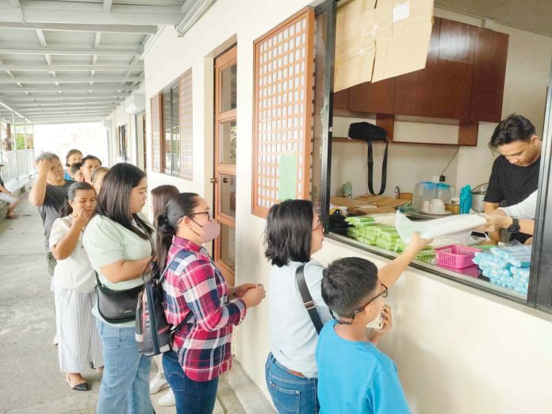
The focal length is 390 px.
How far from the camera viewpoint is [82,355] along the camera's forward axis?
2.50 meters

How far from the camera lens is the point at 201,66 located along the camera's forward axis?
130 inches

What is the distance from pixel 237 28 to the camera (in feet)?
8.36

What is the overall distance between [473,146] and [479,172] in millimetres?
268

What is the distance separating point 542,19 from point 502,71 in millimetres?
806

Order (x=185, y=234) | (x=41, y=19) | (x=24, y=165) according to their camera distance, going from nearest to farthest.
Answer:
1. (x=185, y=234)
2. (x=41, y=19)
3. (x=24, y=165)

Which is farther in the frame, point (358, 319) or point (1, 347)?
point (1, 347)

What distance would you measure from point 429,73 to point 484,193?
1.14m

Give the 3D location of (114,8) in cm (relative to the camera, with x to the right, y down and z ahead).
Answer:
(-143, -176, 346)

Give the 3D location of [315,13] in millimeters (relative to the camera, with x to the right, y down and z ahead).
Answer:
(188, -929, 1873)

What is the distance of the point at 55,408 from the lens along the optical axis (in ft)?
7.62

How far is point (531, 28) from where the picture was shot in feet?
12.6

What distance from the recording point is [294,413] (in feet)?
4.64

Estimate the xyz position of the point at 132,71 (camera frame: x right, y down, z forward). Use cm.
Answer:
(-255, -240, 694)

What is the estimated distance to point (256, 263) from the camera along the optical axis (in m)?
2.45

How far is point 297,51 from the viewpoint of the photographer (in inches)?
76.5

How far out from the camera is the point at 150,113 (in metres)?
5.75

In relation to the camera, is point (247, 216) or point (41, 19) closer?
point (247, 216)

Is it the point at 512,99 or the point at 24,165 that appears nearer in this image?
the point at 512,99

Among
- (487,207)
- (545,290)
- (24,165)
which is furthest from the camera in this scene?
(24,165)

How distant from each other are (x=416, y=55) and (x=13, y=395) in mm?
2929

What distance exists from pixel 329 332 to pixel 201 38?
2.89m

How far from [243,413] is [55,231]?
4.91 ft
